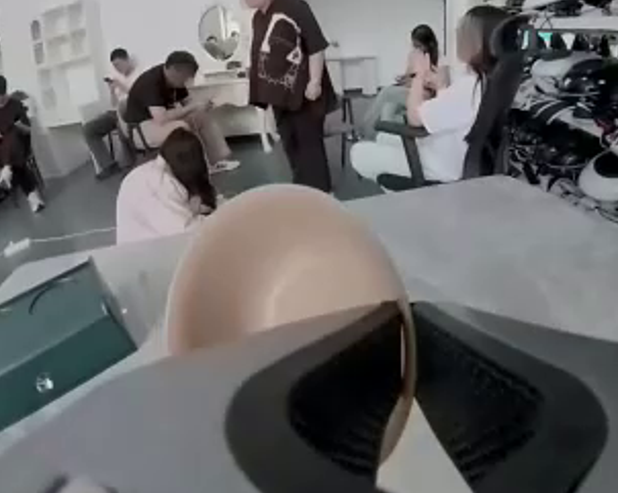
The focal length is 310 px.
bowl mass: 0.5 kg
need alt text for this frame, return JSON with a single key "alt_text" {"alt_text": "Wrist camera view of a black gripper holding a beige bowl by its rim over a grey table, with people in the room behind"}
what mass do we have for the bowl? 0.5 kg
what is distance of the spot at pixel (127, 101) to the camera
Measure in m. 2.3
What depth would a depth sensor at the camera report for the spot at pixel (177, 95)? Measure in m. 2.5
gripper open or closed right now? Closed, on the bowl's rim
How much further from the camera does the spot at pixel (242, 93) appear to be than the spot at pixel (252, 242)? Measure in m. 2.7
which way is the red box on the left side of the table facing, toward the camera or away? The box there is green, not red
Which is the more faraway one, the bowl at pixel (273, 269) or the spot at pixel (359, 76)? spot at pixel (359, 76)
